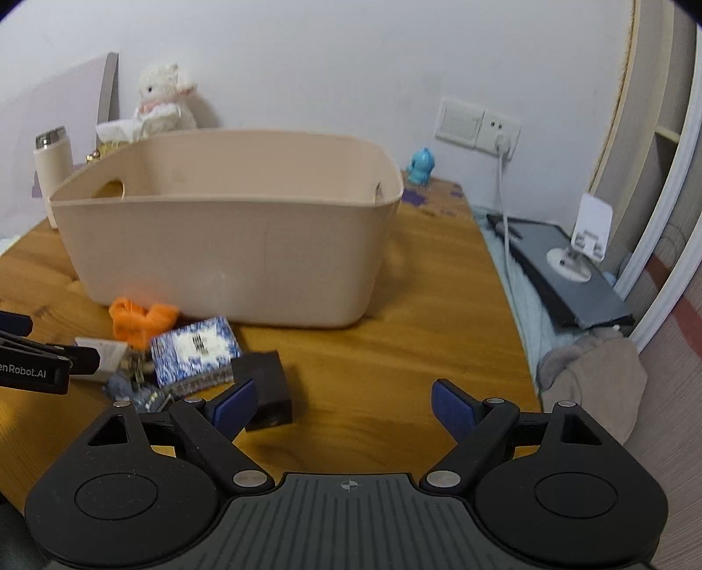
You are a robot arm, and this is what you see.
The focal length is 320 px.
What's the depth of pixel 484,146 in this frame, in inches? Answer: 22.7 in.
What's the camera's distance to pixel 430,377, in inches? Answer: 9.8 in.
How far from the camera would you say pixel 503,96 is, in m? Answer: 0.500 m.
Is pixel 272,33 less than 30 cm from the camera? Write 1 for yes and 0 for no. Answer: 0
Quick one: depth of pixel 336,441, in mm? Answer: 201 mm.
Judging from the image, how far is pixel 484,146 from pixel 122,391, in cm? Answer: 70.8 cm.
